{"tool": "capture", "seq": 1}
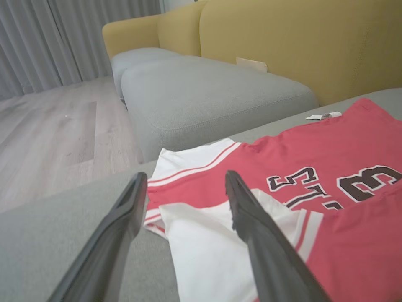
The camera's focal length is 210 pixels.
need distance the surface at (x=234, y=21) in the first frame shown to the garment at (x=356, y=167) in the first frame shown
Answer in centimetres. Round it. around 103 centimeters
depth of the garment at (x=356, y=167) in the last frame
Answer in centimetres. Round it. around 26 centimeters
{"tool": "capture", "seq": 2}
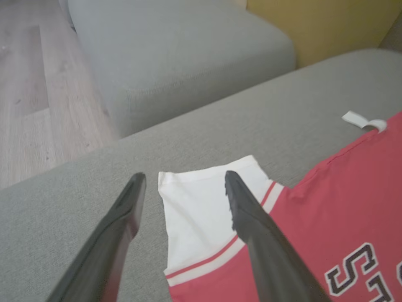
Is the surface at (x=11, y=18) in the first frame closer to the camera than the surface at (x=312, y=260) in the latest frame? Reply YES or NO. NO
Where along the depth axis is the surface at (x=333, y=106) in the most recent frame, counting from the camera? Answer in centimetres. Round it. around 36 centimeters
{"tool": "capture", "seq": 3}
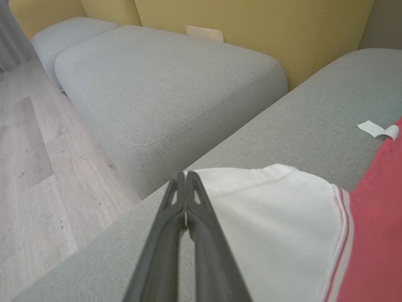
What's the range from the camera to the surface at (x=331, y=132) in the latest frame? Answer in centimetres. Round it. around 34 centimeters
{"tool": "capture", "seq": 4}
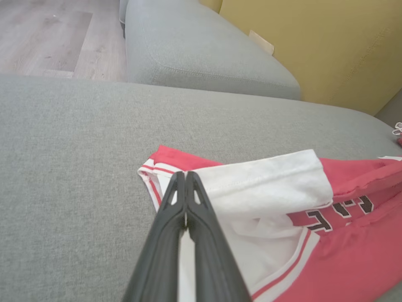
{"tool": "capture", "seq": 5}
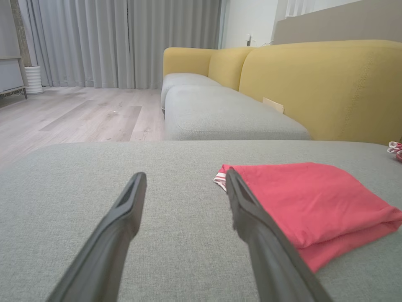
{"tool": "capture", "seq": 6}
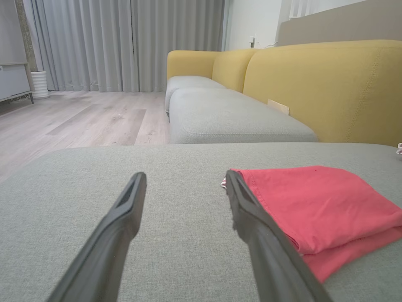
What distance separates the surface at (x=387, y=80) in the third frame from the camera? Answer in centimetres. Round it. around 42 centimeters
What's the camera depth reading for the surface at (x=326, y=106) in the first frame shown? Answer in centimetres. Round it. around 48 centimeters
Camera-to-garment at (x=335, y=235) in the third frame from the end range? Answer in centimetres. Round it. around 20 centimeters
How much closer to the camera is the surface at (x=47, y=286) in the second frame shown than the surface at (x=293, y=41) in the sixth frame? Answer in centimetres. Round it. 142 centimeters
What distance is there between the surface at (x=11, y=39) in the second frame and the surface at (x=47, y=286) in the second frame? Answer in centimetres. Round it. around 207 centimeters
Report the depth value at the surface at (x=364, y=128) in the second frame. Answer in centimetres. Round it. around 32 centimeters
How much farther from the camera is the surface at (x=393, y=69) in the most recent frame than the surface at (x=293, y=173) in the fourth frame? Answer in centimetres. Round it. 51 centimeters
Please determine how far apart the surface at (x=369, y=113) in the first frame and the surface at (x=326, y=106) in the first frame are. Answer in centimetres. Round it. around 12 centimeters
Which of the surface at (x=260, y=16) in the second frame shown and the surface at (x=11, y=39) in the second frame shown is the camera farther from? the surface at (x=11, y=39) in the second frame shown
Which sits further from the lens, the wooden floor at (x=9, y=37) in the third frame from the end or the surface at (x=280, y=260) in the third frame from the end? the wooden floor at (x=9, y=37) in the third frame from the end
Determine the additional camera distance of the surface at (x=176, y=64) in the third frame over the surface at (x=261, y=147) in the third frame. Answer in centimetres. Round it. around 30 centimeters
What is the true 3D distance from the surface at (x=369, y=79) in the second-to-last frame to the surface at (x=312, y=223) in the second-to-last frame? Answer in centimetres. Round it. around 70 centimeters
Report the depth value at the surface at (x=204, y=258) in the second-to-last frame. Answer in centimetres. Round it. around 22 centimeters
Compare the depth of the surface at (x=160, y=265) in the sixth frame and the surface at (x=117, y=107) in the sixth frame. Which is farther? the surface at (x=117, y=107) in the sixth frame
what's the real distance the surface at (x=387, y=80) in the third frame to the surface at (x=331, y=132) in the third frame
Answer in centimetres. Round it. around 21 centimeters
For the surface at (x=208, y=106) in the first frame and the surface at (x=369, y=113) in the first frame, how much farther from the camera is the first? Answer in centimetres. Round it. around 22 centimeters
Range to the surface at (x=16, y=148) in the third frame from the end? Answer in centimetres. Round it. around 18 centimeters
